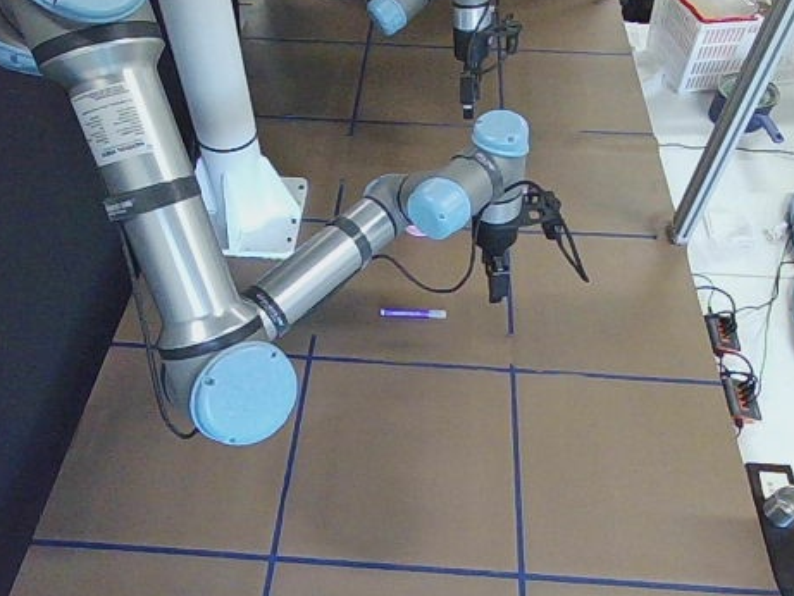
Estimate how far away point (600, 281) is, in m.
1.374
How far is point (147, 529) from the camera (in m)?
1.053
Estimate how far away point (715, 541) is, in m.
1.039
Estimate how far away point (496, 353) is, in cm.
126.1
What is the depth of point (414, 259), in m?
1.418
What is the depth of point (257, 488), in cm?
109.4
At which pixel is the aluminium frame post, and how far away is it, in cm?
(738, 33), 179.5 cm
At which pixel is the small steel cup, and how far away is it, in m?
(786, 505), 1.087 m
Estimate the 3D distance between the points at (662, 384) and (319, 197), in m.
0.888
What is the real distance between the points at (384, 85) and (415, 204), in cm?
114.4
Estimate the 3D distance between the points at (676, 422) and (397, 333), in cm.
55.5
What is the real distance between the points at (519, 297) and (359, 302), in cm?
34.0
